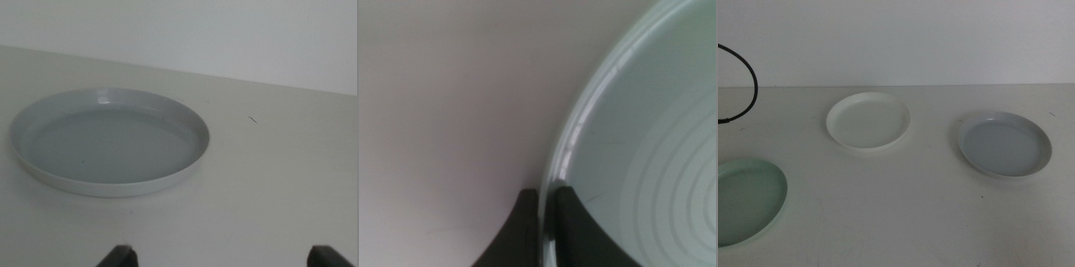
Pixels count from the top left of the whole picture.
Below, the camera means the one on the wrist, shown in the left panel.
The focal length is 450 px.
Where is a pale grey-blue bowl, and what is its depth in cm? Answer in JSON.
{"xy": [109, 140], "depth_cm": 44.6}
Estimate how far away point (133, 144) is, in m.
0.447
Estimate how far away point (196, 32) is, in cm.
59.8
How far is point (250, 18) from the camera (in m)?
0.583
